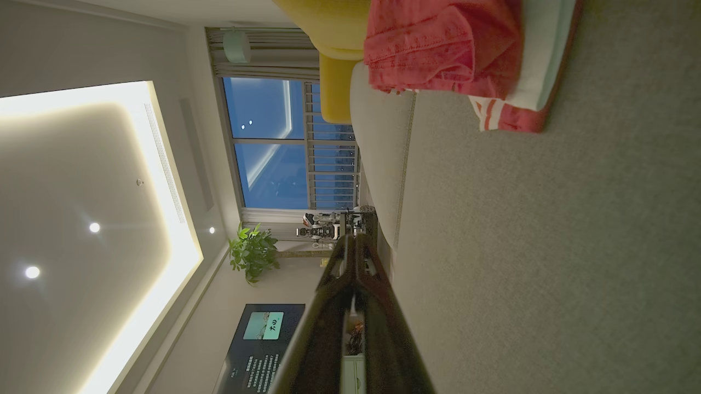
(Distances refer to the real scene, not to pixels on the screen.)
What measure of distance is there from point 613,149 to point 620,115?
1.4 centimetres

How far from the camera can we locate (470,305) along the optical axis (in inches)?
8.99

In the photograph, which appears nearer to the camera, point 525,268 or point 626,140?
point 626,140

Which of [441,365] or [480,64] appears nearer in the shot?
[480,64]

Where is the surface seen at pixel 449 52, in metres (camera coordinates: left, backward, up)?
(-0.059, -0.160, 0.086)

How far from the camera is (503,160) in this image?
17.7 centimetres

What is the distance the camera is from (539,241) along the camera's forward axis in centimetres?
15.2

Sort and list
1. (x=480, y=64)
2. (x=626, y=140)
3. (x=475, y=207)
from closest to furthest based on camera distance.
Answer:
1. (x=626, y=140)
2. (x=480, y=64)
3. (x=475, y=207)

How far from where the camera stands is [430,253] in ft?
1.027

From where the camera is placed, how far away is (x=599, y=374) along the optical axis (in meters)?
0.124

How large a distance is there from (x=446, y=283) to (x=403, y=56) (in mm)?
212

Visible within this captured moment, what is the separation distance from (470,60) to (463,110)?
0.250 feet

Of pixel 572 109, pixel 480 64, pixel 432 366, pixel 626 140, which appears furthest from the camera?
pixel 432 366

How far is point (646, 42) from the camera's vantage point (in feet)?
0.307

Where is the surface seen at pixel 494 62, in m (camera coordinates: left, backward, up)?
(-0.081, -0.151, 0.076)

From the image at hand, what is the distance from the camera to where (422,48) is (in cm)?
17.5

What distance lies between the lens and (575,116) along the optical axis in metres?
0.125

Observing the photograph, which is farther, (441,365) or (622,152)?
(441,365)

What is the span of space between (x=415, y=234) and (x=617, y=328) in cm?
25.9

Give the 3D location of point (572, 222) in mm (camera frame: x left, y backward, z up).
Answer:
(-109, -132, -13)

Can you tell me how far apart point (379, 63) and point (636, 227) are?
0.185 m

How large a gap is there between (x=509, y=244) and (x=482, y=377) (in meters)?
0.124

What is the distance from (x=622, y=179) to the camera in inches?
4.24
